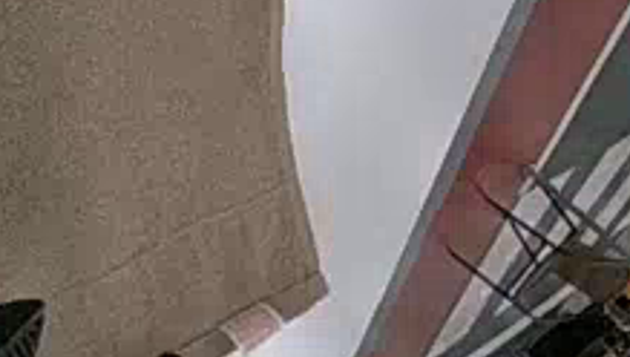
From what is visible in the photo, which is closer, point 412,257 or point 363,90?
point 363,90

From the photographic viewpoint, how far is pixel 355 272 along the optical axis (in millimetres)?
697

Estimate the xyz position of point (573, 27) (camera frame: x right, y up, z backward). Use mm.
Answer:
(1113, 653, -2678)

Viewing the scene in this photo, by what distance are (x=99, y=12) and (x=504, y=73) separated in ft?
8.160

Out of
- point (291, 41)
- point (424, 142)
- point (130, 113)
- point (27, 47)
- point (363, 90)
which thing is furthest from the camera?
point (424, 142)

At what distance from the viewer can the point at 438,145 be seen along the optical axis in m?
0.607

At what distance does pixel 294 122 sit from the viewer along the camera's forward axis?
446 millimetres

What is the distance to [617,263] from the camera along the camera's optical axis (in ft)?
11.517

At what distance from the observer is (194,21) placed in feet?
0.976

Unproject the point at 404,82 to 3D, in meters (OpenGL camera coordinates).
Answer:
(0.070, 0.077, -0.493)

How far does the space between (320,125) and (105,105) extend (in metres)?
0.204

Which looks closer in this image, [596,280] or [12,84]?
[12,84]

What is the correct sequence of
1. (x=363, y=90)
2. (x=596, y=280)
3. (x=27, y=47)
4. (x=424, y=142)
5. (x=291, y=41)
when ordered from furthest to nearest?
(x=596, y=280), (x=424, y=142), (x=363, y=90), (x=291, y=41), (x=27, y=47)

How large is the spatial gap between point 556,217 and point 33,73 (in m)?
4.759

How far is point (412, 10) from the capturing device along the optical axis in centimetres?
43.4

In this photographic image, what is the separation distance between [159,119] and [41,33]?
0.078 meters

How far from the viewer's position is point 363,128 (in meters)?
0.505

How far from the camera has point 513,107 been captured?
9.441 ft

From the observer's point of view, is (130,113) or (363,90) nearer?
(130,113)

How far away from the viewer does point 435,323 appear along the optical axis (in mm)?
4778

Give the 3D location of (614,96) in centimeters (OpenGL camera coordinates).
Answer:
(174.9, 48.5, -367.5)

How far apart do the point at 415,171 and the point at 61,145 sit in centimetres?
39.3

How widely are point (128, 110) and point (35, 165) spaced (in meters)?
0.050
